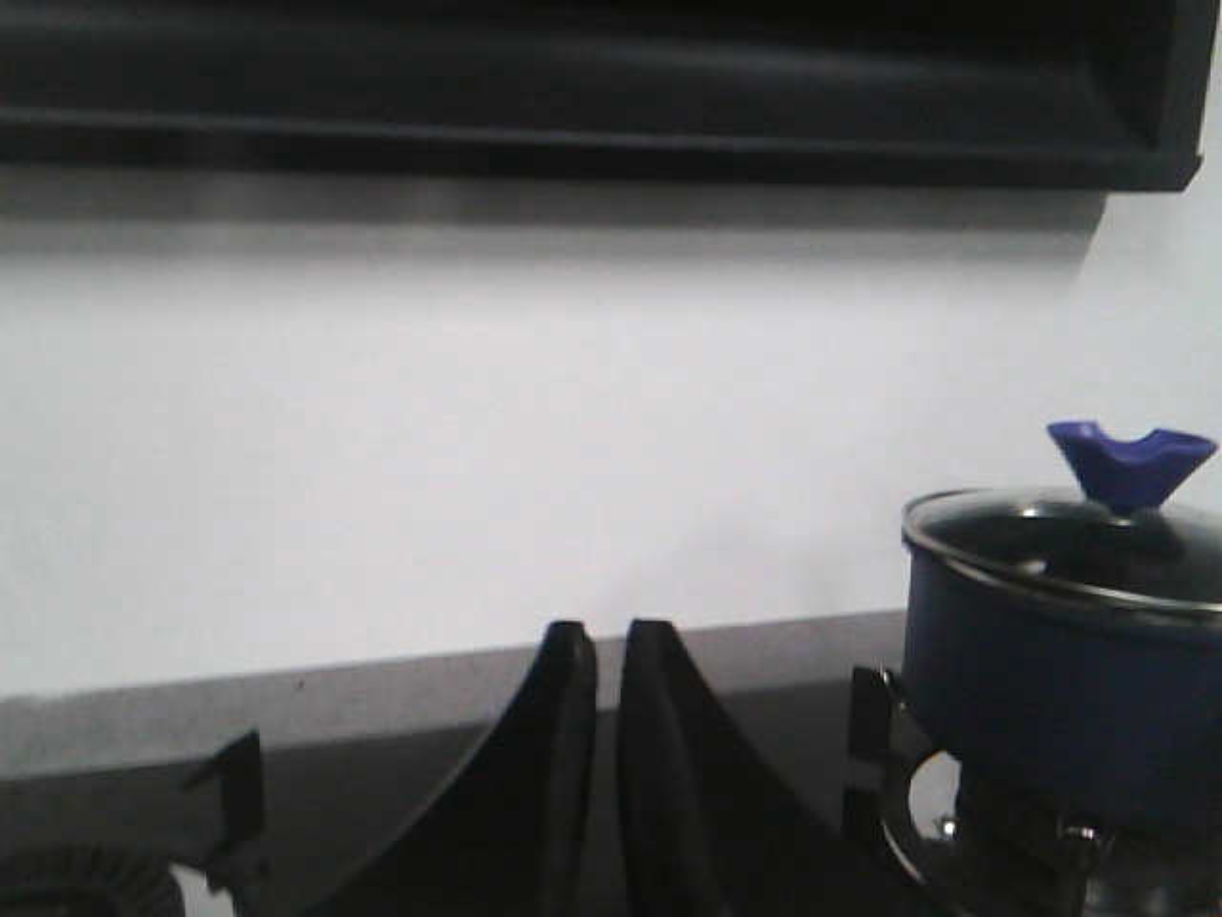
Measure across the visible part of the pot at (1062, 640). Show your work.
Real size ≈ 14.5 cm
Edges: (1061, 425), (1061, 810)
Size in pixels = 810 - 425 = 385 px
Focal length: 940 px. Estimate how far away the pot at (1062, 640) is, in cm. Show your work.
Distance = focal length · real size / size in pixels = 940 · 14.5 / 385 = 35.4 cm
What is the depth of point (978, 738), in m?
0.36
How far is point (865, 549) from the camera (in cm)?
68.1
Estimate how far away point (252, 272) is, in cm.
53.8
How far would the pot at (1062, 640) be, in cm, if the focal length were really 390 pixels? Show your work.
Distance = focal length · real size / size in pixels = 390 · 14.5 / 385 = 14.7 cm
